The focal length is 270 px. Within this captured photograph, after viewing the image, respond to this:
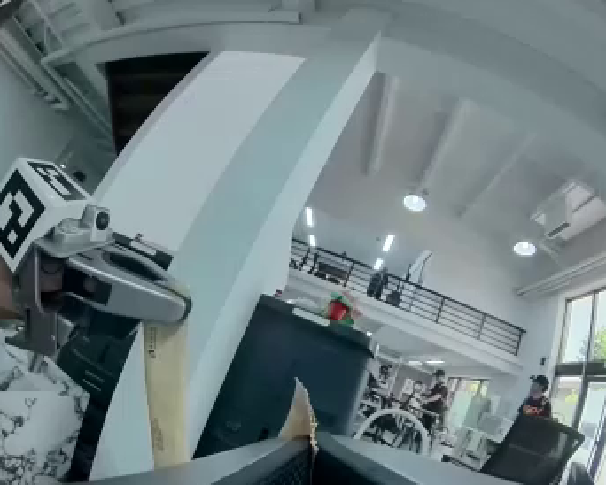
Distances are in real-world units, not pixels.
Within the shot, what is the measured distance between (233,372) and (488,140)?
6075 mm

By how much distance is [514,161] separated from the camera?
15.223 ft

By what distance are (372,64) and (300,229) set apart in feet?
22.134

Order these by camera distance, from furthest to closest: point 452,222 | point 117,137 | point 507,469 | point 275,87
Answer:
point 452,222 → point 117,137 → point 275,87 → point 507,469

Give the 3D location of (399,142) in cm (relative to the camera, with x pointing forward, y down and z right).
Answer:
(613.0, -240.7, 221.3)

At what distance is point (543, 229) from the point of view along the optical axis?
4.755m

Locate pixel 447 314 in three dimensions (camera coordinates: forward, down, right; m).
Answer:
(5.932, 1.652, 3.585)

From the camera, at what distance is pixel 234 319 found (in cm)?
74.6

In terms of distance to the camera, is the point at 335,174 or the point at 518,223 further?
the point at 335,174

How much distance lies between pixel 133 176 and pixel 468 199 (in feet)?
22.809

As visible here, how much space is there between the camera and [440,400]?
13.925 feet

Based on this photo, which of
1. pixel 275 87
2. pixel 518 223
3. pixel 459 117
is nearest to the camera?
pixel 275 87

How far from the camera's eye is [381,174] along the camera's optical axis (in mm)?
7169

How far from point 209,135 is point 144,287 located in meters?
1.334

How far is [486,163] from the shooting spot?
16.855 feet

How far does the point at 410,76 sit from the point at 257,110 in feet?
2.671

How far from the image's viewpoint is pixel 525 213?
5282 mm

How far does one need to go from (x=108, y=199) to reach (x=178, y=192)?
13.99 inches

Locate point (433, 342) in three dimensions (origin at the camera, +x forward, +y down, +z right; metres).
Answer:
(5.621, 2.271, 3.116)

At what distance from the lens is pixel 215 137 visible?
1335mm

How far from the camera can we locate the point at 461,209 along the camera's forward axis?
21.413 ft

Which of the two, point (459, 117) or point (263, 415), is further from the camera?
point (459, 117)

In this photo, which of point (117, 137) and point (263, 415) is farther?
point (117, 137)
